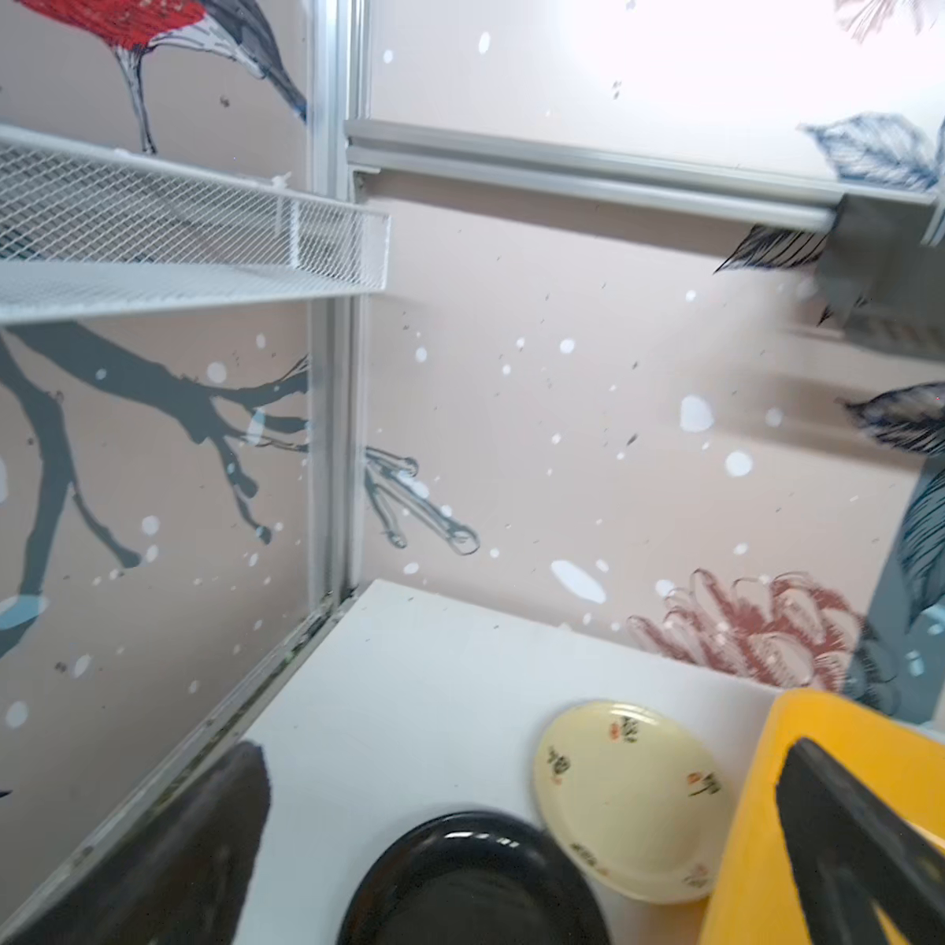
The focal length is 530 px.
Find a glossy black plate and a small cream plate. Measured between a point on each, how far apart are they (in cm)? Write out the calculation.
Glossy black plate: at (473, 880), depth ~ 32.7 cm
Small cream plate: at (631, 789), depth ~ 40.1 cm
Offset across the image ~ 11.3 cm
Depth offset = 40.1 - 32.7 = 7.4 cm
Straight-line distance = sqrt(offset across the image**2 + depth offset**2) = sqrt(11.3**2 + 7.4**2) = 13.5 cm
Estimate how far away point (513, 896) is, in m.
0.32
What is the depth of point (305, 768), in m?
0.38
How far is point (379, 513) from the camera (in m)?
0.59
